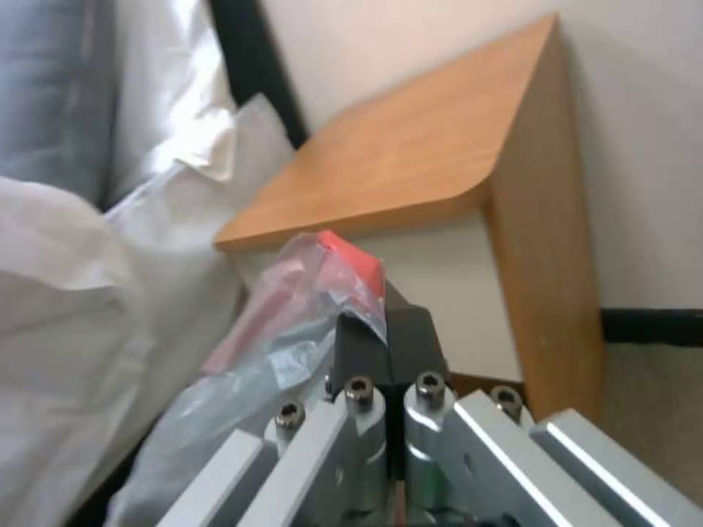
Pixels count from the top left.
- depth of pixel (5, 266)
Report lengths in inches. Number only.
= 12.3
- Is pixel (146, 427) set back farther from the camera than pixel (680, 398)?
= No.
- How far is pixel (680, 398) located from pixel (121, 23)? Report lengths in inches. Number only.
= 38.7
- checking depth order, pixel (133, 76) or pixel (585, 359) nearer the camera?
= pixel (585, 359)
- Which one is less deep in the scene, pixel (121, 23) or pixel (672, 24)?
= pixel (672, 24)
